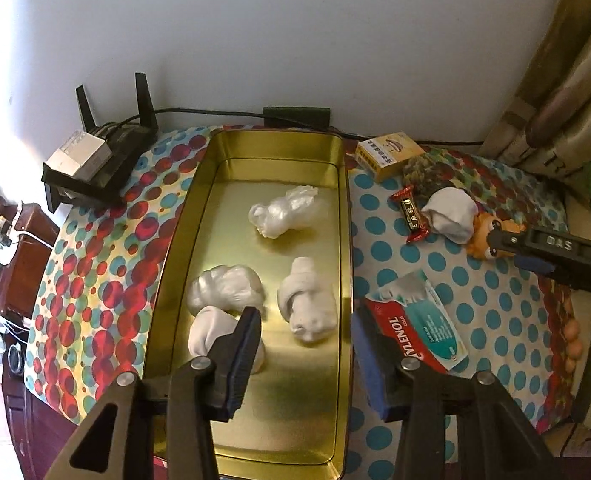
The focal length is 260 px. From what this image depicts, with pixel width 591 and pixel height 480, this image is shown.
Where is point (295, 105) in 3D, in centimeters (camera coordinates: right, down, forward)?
(-0.1, -19.6, 34.7)

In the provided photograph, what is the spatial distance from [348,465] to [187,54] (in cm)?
50.3

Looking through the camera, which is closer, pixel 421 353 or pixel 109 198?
pixel 421 353

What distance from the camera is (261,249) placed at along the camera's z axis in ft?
0.857

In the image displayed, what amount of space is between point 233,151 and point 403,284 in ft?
0.819

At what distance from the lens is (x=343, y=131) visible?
0.376 metres

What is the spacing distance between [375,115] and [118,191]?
0.386 metres

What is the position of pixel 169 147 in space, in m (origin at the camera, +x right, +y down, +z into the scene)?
(-0.185, -0.135, 0.333)

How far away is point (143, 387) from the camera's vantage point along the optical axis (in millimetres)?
66

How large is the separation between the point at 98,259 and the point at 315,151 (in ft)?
0.982

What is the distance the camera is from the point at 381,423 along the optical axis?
0.595 ft

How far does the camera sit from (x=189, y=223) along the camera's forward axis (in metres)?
0.245

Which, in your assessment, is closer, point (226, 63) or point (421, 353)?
point (421, 353)

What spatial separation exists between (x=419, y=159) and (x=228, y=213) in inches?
9.07

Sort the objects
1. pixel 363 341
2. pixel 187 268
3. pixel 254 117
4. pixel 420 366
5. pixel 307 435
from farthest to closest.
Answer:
1. pixel 254 117
2. pixel 187 268
3. pixel 307 435
4. pixel 363 341
5. pixel 420 366

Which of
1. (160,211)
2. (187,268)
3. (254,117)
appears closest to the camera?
(187,268)

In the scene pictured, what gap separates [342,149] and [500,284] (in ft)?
0.822

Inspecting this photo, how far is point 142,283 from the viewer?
0.243m

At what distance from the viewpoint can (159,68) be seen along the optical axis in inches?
11.13

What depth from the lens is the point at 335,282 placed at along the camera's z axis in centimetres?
24.4

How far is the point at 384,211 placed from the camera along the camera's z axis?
0.292m

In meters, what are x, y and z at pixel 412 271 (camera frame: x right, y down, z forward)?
(0.123, 0.034, 0.255)

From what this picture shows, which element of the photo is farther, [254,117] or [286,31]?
[254,117]
